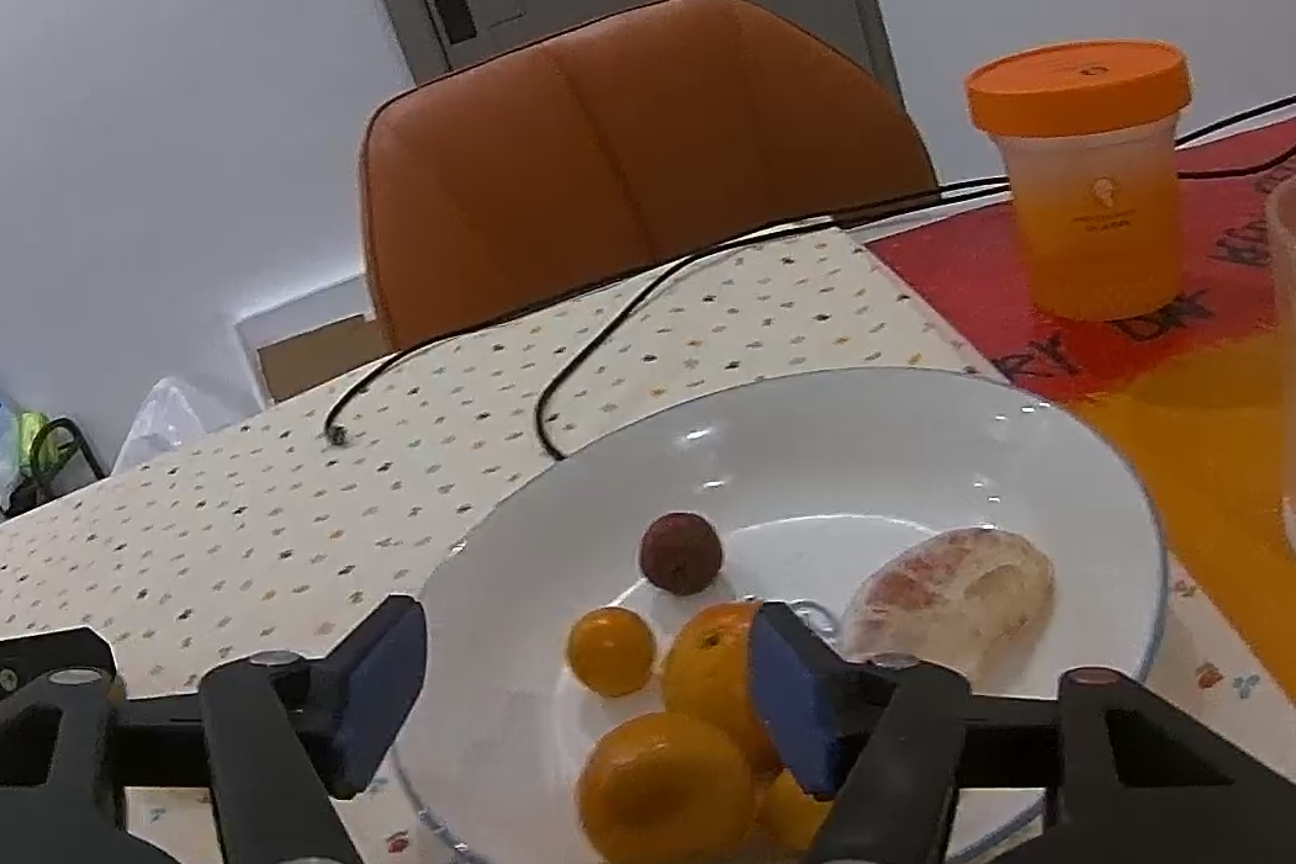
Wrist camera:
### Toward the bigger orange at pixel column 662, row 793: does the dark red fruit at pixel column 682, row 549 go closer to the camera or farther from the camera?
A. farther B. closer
B

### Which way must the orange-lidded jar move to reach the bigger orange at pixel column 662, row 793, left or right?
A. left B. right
A

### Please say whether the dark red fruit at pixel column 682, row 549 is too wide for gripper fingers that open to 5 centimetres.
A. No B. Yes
A

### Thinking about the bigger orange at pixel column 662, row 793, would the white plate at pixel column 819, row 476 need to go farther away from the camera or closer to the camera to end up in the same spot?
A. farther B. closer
B

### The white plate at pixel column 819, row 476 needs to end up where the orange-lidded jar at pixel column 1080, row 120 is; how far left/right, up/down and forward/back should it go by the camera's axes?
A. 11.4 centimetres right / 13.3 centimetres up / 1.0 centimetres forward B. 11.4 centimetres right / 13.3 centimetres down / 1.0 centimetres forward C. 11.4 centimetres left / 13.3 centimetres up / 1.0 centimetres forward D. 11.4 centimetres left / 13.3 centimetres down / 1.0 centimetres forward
A

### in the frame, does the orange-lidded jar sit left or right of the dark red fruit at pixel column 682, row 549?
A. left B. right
B

